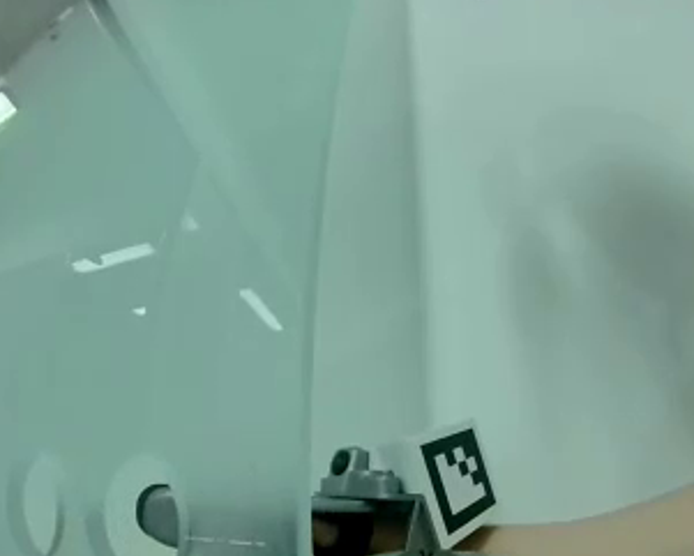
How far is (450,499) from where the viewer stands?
0.501ft

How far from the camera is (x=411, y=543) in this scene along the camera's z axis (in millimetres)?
133

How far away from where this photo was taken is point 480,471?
0.175 m

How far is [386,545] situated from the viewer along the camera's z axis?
136 mm

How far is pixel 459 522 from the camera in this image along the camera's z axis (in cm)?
14.9

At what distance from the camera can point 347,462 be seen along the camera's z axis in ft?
0.654

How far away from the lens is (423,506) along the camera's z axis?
0.142 meters

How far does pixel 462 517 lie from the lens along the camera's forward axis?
151 mm

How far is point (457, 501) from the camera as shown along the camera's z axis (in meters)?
0.154
